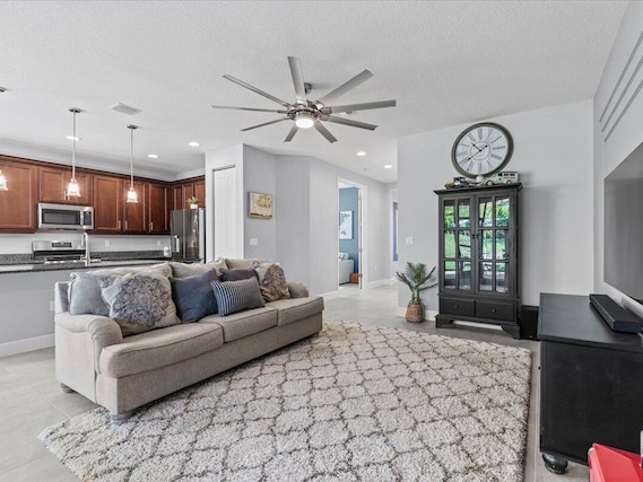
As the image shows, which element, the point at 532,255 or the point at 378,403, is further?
the point at 532,255

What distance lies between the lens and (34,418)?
2.24 m

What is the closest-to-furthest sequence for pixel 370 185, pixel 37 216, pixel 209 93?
pixel 209 93 < pixel 37 216 < pixel 370 185

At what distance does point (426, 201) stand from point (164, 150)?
168 inches

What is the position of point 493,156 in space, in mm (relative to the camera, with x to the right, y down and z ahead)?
(2148, -1059, 4240)

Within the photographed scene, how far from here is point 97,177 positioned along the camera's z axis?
5969 mm

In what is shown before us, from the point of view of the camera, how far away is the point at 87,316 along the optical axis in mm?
2407

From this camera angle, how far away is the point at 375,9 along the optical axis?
2.22 meters

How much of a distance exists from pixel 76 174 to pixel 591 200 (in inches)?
286

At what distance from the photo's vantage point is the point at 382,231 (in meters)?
8.59

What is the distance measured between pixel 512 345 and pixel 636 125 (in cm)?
232

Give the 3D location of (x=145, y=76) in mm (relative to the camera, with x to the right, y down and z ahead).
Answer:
(-1592, -1491, 3105)

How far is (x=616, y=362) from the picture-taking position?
1522 millimetres

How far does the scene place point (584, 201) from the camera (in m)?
3.71

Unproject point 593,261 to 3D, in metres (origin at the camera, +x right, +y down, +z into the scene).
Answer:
(2.92, 0.22, 3.63)

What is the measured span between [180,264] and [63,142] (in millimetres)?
3537

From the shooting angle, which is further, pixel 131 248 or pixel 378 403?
pixel 131 248

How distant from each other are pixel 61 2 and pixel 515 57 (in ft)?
10.8

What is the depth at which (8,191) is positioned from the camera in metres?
4.91

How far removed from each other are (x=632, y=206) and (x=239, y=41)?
277 centimetres

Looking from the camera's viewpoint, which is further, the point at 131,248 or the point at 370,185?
the point at 370,185

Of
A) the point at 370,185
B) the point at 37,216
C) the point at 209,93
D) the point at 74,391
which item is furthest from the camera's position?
the point at 370,185

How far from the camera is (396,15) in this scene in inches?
89.4
